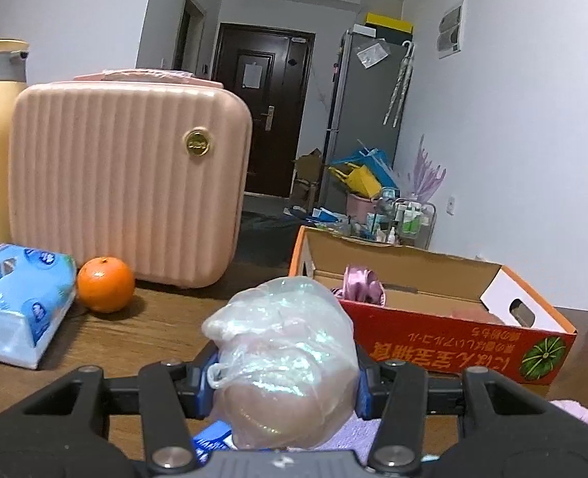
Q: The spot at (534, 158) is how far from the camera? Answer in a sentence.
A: In camera coordinates, the spot at (534, 158) has a depth of 114.5 cm.
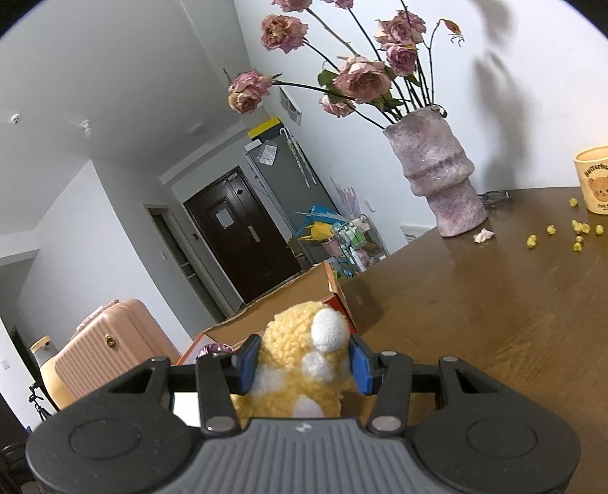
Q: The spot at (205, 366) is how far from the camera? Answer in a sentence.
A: In camera coordinates, the spot at (205, 366) has a depth of 8.7 cm.
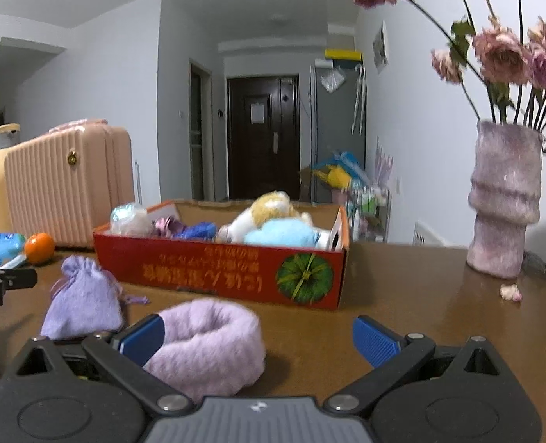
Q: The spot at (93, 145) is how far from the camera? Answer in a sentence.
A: In camera coordinates, the spot at (93, 145) has a depth of 42.2 cm.
